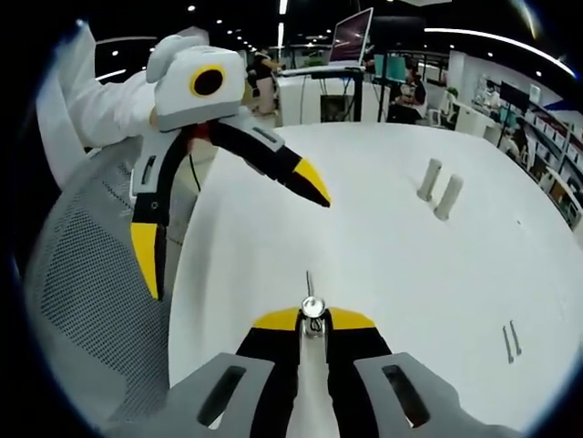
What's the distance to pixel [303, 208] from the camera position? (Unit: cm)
About 25.3 centimeters.
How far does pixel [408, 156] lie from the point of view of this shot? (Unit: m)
About 0.358 meters.
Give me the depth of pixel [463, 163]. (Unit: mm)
About 354 millimeters.
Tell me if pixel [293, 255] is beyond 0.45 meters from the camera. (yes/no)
No.
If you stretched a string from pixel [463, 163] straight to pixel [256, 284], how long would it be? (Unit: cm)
About 53.3 centimeters.
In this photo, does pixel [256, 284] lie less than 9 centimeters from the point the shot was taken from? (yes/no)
No.
